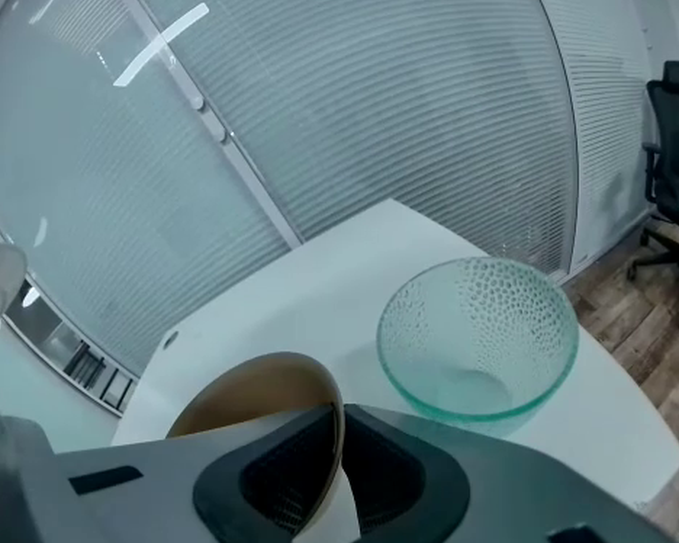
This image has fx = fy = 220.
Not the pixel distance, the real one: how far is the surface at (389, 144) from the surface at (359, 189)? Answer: around 14.4 cm
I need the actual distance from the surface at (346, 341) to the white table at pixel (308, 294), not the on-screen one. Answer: around 14.1 cm
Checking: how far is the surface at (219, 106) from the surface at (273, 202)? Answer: around 28.3 cm
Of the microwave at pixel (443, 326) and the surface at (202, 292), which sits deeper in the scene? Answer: I can't tell, because I don't see any microwave.
